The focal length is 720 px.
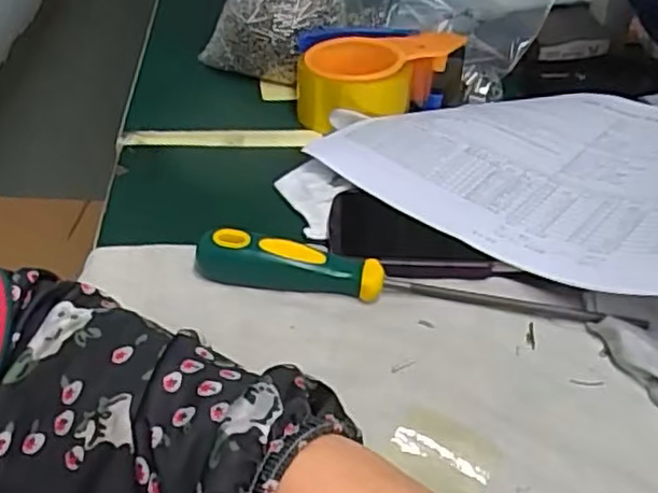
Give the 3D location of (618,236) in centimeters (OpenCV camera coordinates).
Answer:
(16.7, -0.6, 42.2)

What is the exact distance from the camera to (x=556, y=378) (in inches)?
14.71

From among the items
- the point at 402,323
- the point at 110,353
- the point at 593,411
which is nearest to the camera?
the point at 110,353

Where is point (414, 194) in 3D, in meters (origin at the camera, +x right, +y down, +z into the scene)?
(0.055, -0.034, 0.469)

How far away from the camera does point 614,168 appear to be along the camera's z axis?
47.9 cm

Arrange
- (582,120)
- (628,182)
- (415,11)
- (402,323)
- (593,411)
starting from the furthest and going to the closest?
1. (415,11)
2. (582,120)
3. (628,182)
4. (402,323)
5. (593,411)

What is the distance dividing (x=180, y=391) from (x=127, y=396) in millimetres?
20

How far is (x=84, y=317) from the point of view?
11.20 inches

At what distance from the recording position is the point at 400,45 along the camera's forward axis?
598 mm

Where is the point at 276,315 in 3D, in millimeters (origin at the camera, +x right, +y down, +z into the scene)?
(-29, 39, 396)

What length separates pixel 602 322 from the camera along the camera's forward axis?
39.5 cm

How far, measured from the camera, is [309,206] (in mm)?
482

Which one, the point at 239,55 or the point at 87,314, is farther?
the point at 239,55

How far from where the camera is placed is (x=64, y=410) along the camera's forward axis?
10.32 inches

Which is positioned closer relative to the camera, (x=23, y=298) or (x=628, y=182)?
(x=23, y=298)

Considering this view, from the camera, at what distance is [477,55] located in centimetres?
64.3

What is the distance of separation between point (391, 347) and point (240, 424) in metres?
0.148

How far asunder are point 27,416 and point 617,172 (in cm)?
38.3

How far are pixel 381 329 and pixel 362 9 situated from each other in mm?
494

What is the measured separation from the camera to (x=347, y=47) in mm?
605

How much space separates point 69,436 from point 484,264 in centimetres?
25.8

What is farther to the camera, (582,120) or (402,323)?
(582,120)
